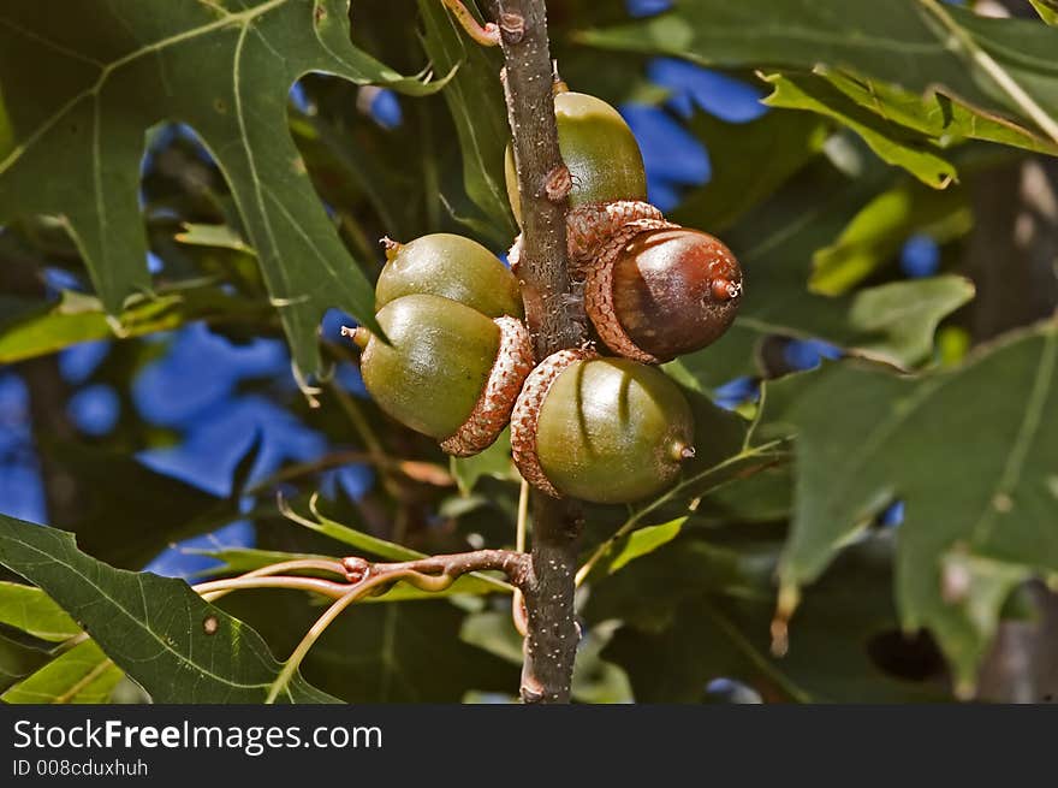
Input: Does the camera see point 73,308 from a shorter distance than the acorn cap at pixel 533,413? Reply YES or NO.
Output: NO.
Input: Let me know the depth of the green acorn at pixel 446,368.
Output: ~25.0 cm.
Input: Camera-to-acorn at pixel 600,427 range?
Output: ~23.9 cm.
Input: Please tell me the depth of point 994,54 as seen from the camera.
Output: ~22.6 cm.
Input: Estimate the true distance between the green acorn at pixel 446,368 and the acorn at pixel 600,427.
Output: ~2.3 cm.
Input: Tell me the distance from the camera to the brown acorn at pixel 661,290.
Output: ~24.6 cm.
